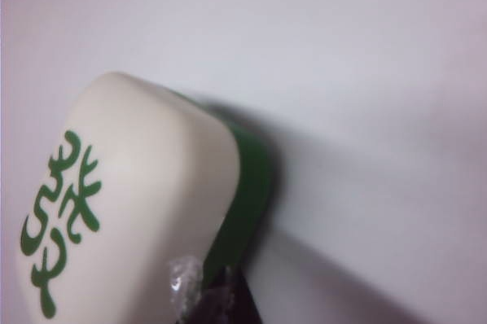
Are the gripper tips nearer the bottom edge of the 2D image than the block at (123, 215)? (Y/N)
Y.

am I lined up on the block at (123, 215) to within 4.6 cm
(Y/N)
Y.

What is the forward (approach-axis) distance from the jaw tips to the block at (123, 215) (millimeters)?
16 mm.

